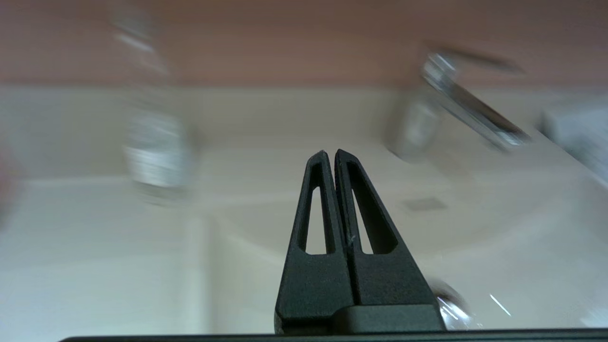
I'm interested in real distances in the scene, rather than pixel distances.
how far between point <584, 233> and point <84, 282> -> 26.9 inches
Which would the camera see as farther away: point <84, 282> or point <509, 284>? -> point <509, 284>
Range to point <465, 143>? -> 20.0 inches
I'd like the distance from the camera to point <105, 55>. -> 13.4 inches
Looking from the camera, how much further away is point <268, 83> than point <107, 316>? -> 3.9 inches
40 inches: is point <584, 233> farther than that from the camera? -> no
